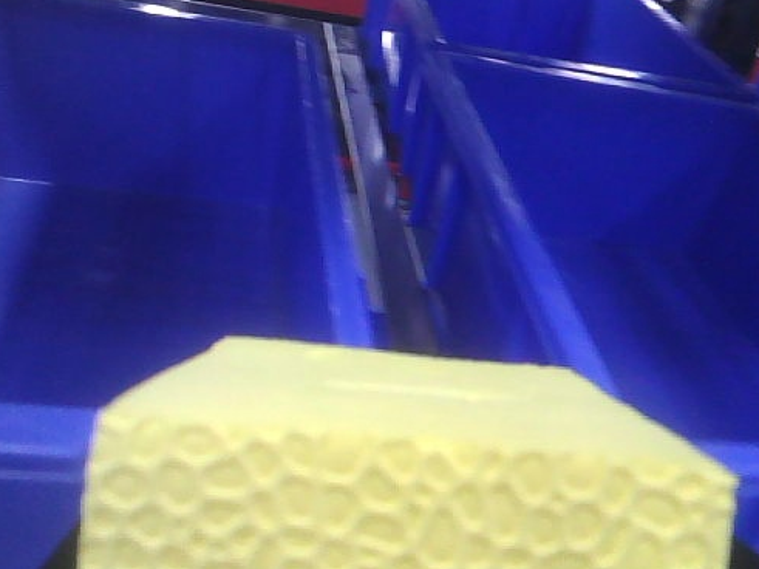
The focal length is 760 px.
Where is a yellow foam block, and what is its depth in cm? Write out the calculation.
Location: (401, 555)
Endpoints: (81, 531), (731, 531)
Size in the image = 731 - 81 = 650 px
True size ≈ 6.1 cm
Distance from the camera = focal length × true size / size in the image = 760 × 6.1 / 650 = 7.1 cm
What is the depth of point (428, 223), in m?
0.70
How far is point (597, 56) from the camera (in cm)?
110.3
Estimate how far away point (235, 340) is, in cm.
12.1
